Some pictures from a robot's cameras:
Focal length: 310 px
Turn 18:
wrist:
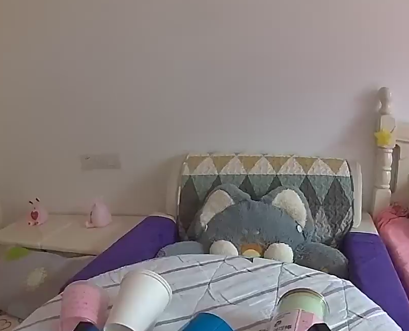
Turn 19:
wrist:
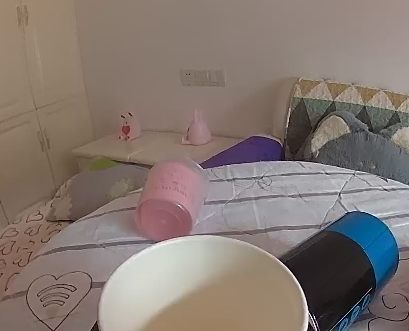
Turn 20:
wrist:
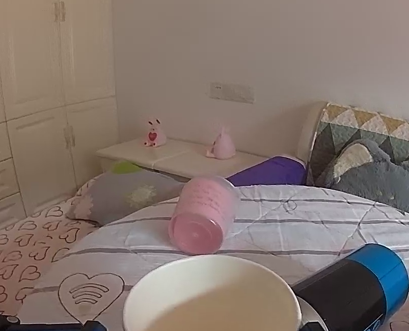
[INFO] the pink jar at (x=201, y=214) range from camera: 0.3 m
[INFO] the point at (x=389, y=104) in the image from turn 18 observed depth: 1.1 m
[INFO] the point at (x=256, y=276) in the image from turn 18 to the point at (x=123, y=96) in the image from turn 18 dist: 1.2 m
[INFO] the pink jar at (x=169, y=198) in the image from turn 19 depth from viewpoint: 0.3 m
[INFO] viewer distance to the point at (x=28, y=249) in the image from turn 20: 1.1 m
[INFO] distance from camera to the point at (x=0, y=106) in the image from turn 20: 1.5 m
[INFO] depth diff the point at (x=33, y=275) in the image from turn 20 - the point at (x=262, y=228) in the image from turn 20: 0.6 m
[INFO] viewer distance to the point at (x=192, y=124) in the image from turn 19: 1.4 m
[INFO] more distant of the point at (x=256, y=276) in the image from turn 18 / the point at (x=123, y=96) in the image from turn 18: the point at (x=123, y=96) in the image from turn 18
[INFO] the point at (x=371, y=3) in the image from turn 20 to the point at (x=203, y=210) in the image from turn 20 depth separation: 0.7 m
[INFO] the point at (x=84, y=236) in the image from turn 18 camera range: 1.3 m
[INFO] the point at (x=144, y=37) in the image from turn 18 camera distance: 1.4 m
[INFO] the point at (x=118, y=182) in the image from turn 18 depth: 1.5 m
